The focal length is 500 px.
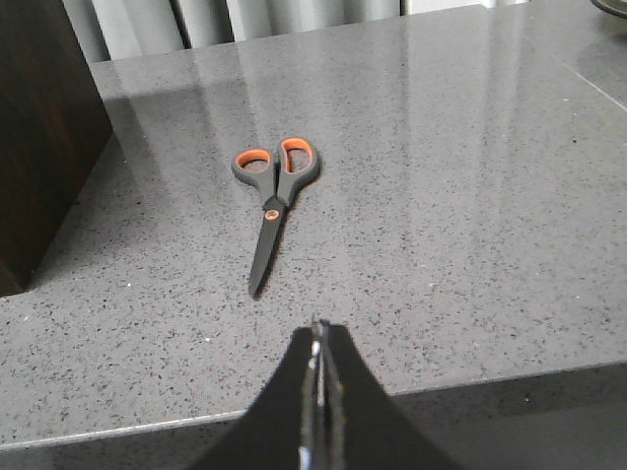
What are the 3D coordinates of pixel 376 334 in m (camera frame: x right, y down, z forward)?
(0.037, 0.058, 0.292)

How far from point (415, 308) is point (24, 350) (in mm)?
245

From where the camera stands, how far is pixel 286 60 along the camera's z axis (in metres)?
0.683

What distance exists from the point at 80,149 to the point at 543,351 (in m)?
0.428

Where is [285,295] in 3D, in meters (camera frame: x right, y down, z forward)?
(-0.018, 0.040, 0.327)

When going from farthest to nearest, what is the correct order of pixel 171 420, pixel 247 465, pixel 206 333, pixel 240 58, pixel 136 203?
1. pixel 240 58
2. pixel 136 203
3. pixel 206 333
4. pixel 171 420
5. pixel 247 465

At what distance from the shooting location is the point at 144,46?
2.545 ft

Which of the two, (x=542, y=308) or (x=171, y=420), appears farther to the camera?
(x=542, y=308)

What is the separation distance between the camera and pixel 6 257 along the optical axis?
13.63 inches

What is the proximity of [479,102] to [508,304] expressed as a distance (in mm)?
285

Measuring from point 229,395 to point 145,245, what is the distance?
0.539 ft

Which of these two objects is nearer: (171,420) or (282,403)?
(282,403)

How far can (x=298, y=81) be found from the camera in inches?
24.36

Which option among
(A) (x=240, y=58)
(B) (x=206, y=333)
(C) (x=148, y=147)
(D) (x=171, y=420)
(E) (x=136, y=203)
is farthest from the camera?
(A) (x=240, y=58)

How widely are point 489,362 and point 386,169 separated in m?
0.212

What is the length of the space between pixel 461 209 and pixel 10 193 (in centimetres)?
32.7

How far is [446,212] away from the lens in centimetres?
37.4

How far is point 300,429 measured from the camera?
0.074 meters

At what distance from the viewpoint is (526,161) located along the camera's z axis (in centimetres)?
41.3

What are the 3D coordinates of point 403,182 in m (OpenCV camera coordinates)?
(0.075, -0.044, 0.414)

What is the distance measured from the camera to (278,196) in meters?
0.405

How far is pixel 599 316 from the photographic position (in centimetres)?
28.3

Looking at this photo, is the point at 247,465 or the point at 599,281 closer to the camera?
the point at 247,465
